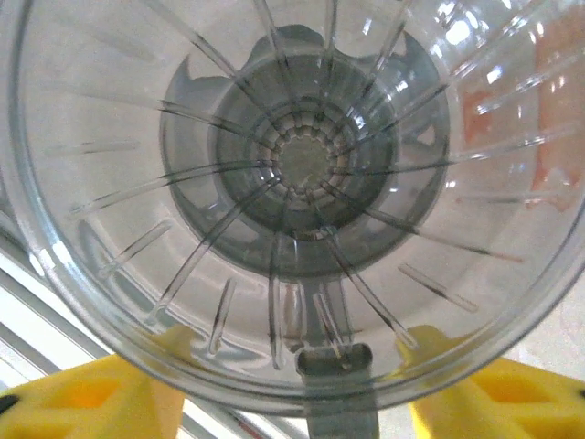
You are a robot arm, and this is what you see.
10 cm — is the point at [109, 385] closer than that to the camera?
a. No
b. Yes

b

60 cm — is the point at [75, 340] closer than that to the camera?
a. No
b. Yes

b

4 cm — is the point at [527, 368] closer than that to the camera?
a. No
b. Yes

a

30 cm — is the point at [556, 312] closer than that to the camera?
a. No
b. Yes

b

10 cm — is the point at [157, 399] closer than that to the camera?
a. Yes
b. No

a

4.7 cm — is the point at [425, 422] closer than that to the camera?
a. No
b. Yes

a

